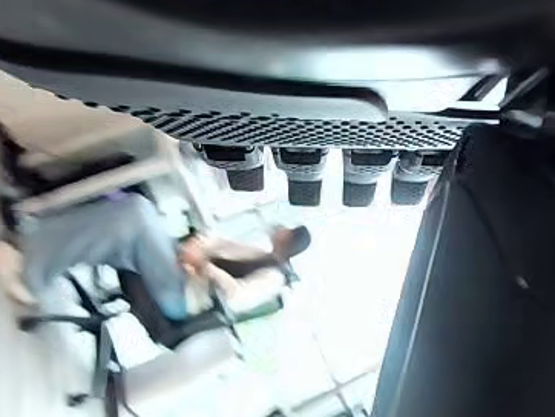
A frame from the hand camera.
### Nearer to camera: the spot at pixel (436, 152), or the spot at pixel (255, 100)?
spot at pixel (255, 100)

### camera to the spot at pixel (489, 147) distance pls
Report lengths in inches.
2.3

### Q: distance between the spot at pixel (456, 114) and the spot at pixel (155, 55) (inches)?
1.7

